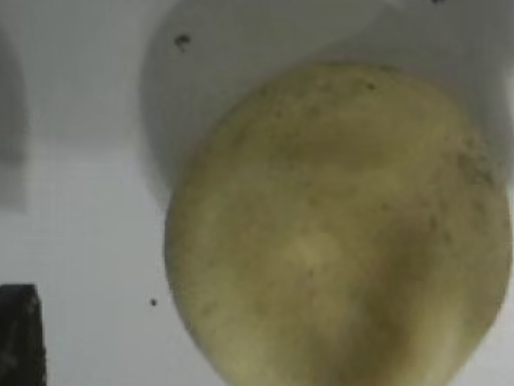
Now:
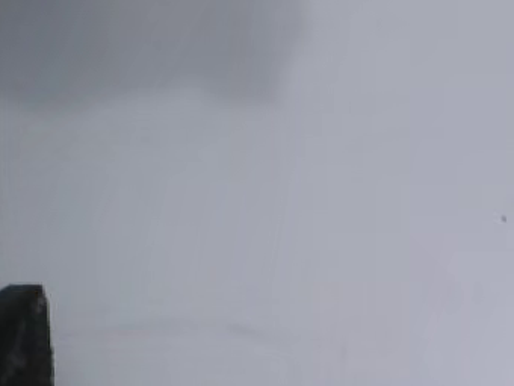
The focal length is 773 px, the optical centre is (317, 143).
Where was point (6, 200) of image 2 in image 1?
out of view
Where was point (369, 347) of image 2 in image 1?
out of view
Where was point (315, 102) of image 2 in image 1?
out of view
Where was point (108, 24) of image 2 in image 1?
out of view
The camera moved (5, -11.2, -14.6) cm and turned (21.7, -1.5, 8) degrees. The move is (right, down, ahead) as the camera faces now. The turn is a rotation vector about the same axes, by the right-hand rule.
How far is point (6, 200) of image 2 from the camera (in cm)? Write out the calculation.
Match in image 1: out of view, so can't triangulate
Depth by eye ≈ 28.0 cm
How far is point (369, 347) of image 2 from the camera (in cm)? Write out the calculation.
Match in image 1: out of view, so can't triangulate
Depth by eye ≈ 27.8 cm
